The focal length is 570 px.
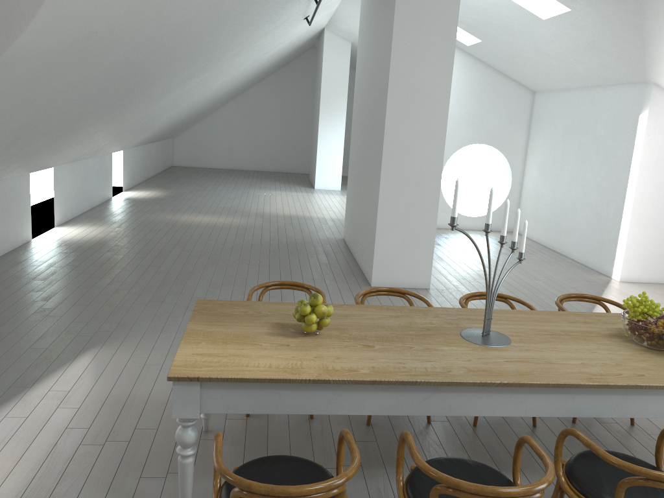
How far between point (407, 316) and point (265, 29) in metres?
6.47

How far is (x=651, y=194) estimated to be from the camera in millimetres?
7548

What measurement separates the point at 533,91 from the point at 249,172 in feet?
33.8

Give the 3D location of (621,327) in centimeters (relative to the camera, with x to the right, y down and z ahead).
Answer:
(171, 57, 339)

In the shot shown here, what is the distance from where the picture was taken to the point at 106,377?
13.2ft

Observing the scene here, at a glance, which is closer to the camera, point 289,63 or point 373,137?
point 373,137

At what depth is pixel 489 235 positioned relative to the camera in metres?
10.5

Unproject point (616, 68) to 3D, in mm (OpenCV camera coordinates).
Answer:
(3672, -2110, 7424)

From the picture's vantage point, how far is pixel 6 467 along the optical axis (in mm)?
2979

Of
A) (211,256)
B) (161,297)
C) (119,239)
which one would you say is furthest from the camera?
(119,239)

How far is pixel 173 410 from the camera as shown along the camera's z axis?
243cm

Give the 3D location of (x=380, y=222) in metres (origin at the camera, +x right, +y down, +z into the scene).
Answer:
(0.55, -0.10, 6.56)

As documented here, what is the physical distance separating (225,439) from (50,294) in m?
3.19

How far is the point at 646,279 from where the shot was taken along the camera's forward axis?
779cm

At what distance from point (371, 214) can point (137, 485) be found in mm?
4485

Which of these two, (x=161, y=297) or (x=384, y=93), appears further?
(x=384, y=93)

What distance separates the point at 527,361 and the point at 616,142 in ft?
20.5

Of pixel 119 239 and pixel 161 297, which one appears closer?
pixel 161 297

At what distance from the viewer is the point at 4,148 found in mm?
5383

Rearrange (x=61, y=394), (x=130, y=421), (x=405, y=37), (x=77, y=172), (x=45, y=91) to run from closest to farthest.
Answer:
(x=130, y=421) < (x=61, y=394) < (x=45, y=91) < (x=405, y=37) < (x=77, y=172)

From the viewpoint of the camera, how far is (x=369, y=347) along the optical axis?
2.82m

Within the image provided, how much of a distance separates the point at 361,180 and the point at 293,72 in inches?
470

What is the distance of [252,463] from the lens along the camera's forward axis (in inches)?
92.1
